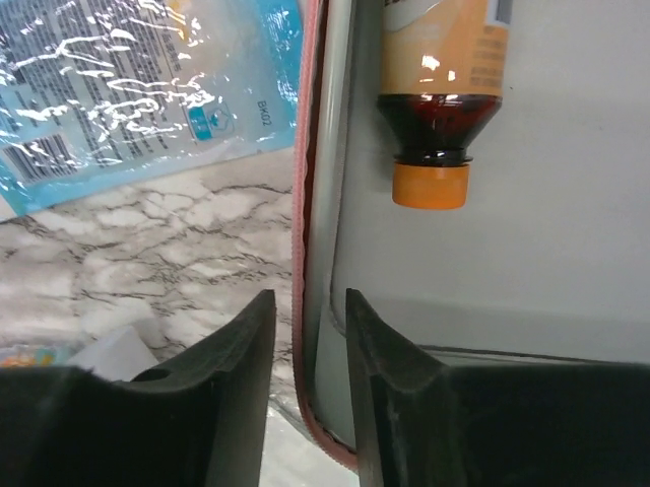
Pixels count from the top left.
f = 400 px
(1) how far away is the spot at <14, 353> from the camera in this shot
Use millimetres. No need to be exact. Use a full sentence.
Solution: Seen from the camera, the spot at <14, 353> lies at a depth of 209 mm.
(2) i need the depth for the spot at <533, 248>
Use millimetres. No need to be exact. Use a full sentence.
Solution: The spot at <533, 248> has a depth from the camera of 193 mm.
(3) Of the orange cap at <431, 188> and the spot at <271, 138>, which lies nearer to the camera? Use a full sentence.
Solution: Of the orange cap at <431, 188> and the spot at <271, 138>, nearest the camera position is the orange cap at <431, 188>.
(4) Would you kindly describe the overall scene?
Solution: A bottle lies inside a grey container with a pinkish zip-like edge. To the left, a shiny plastic packet rests on a patterned surface, with a few other items partly visible below it. Two dark gripper fingers reach in from the bottom of the view.
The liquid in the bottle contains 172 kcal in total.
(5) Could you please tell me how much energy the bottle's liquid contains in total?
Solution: 172 kcal
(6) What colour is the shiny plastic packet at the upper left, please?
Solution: Light blue
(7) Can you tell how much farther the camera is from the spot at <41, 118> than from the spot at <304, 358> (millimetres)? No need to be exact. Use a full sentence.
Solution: The extra depth of the spot at <41, 118> over the spot at <304, 358> is 47 mm.
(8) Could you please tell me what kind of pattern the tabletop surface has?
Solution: Marble-like veining
